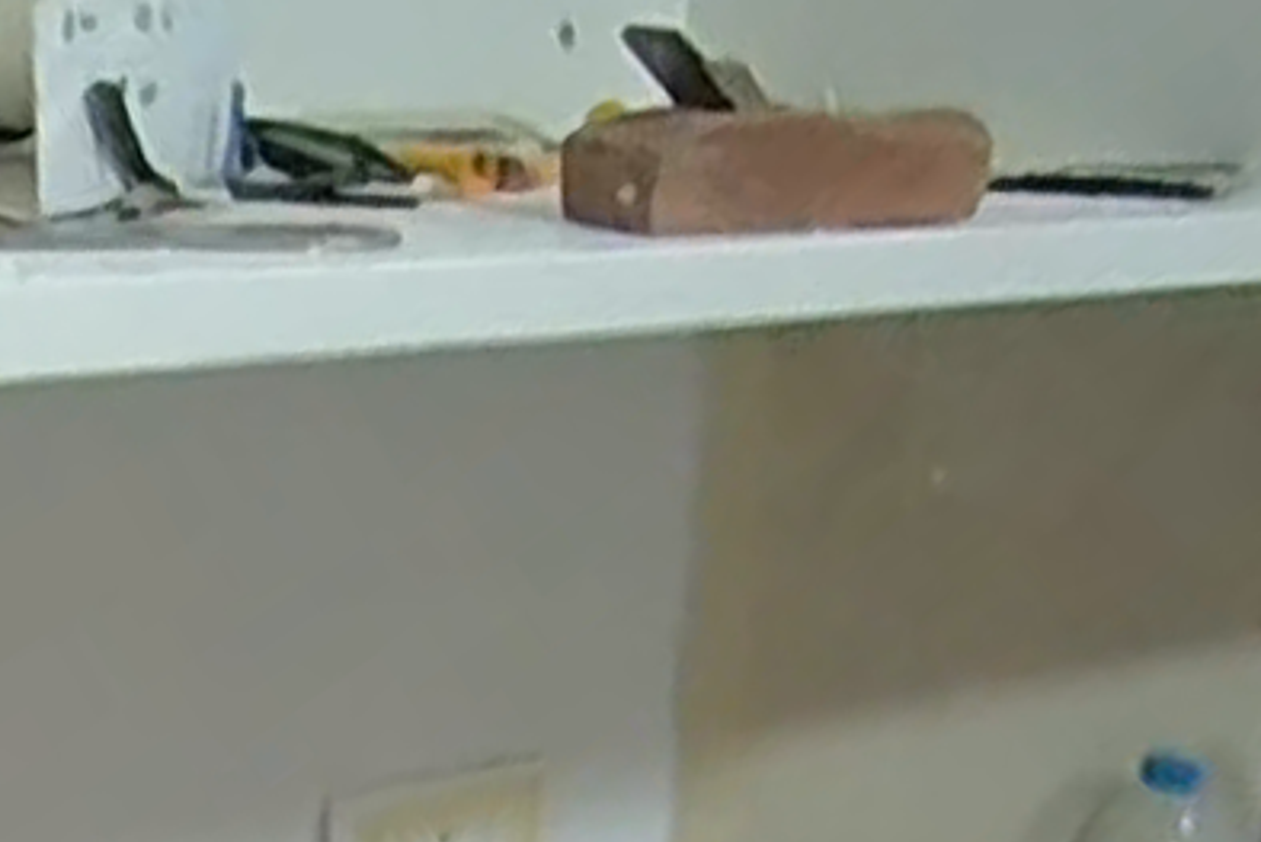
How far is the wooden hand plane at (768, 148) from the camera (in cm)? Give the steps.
Edge pixels: (591, 118), (974, 214)
True span ≈ 10.5 cm
Span in pixels = √((974 − 591)² + (214 − 118)²) = 395 px
Focal length ≈ 2040 px
Distance = focal length × true span / span in pixels = 2040 × 10.5 / 395 = 54.2 cm
